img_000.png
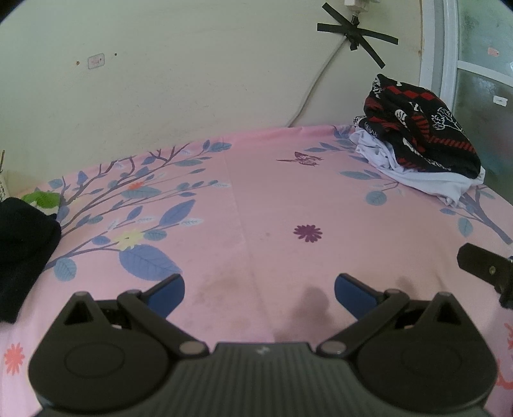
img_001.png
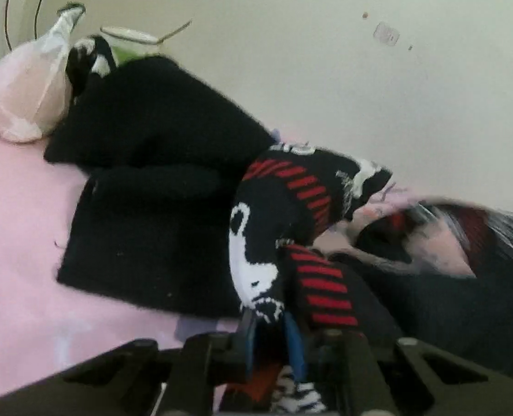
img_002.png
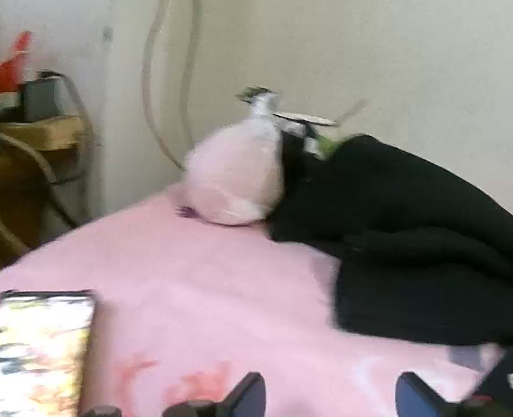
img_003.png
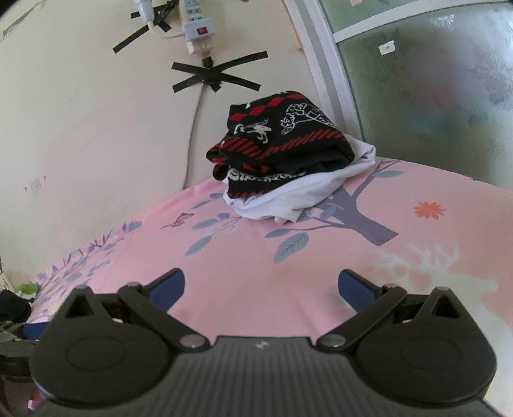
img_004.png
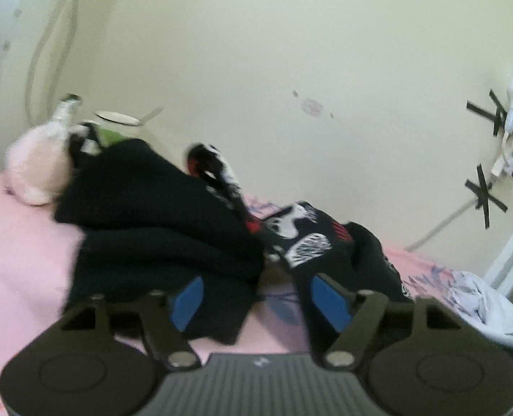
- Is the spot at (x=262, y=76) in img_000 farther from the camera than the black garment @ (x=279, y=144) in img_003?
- Yep
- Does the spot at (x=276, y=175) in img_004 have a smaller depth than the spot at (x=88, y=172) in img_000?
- Nope
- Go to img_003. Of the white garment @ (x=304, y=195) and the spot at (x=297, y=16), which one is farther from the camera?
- The spot at (x=297, y=16)
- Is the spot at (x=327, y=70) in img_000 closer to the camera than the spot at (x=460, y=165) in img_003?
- Nope
